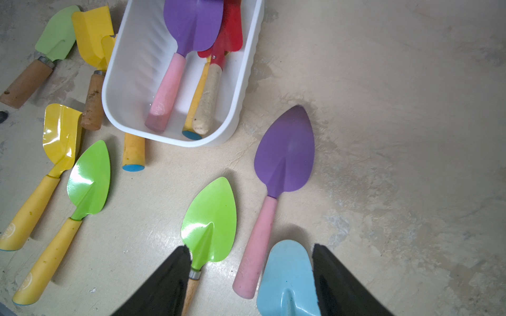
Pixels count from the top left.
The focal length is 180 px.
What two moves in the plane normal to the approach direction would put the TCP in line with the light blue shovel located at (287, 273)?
The move is 4.5 centimeters right and 12.7 centimeters down.
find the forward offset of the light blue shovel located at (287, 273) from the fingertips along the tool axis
7.2 centimeters from the fingertips.
